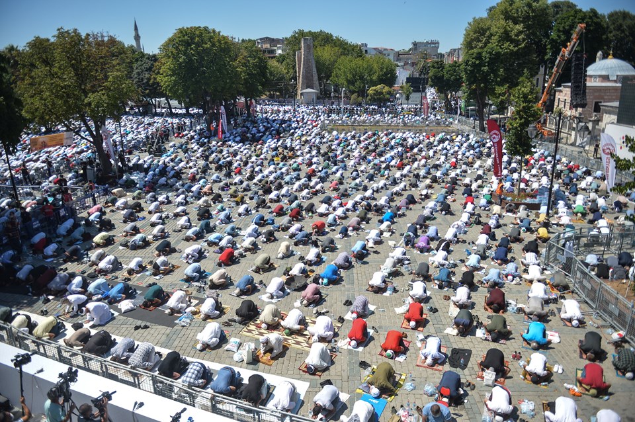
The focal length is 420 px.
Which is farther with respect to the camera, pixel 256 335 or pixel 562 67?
pixel 562 67

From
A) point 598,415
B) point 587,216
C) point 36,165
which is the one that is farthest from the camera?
point 36,165

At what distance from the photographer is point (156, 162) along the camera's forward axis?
37.3m

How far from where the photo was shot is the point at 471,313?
44.2ft

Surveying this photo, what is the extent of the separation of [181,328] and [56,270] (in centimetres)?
781

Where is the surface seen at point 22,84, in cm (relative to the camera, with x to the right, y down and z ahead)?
(-2079, -892, 2978)

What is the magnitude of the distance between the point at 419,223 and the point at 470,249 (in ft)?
10.9

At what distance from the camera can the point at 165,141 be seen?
4888 centimetres

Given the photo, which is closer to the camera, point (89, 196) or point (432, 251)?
point (432, 251)

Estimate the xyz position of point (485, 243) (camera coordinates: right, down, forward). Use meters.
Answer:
(7.48, 1.43, 18.81)

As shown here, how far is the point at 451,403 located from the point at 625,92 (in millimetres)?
25865

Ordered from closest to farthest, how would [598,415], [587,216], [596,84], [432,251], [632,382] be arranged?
[598,415] → [632,382] → [432,251] → [587,216] → [596,84]

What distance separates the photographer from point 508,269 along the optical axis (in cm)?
1619

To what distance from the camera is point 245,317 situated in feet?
45.1

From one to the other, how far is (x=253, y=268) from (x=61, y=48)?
23.2 metres

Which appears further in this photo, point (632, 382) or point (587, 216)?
point (587, 216)

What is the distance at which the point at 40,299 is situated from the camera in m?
15.6

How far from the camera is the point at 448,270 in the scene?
52.2 ft

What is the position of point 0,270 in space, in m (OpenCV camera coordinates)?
(-12.45, 2.35, 16.61)

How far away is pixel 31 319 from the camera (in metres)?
13.6

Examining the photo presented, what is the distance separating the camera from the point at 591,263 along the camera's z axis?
52.9ft

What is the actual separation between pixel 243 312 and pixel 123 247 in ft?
32.3

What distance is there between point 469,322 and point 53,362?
11.0 meters
